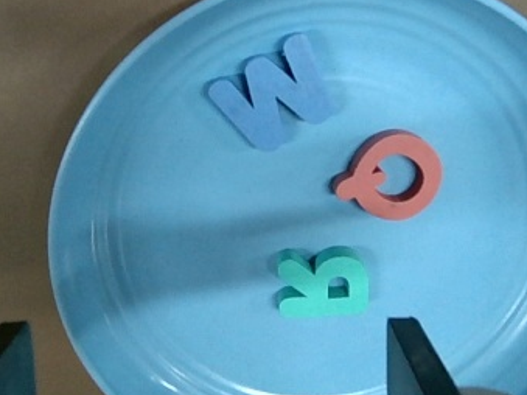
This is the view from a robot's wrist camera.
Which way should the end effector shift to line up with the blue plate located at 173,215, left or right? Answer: left
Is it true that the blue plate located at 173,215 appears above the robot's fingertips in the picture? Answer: yes
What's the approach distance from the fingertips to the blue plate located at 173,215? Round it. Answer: 0.06 metres
